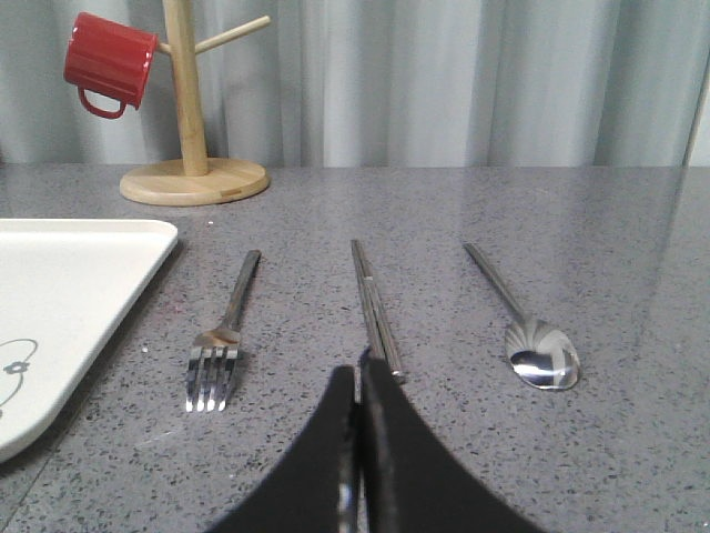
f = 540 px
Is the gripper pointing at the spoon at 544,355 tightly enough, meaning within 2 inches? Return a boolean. false
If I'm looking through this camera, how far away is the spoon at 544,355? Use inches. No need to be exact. 12
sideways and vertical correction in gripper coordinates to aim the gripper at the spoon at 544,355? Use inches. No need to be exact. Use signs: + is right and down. [4, 3]
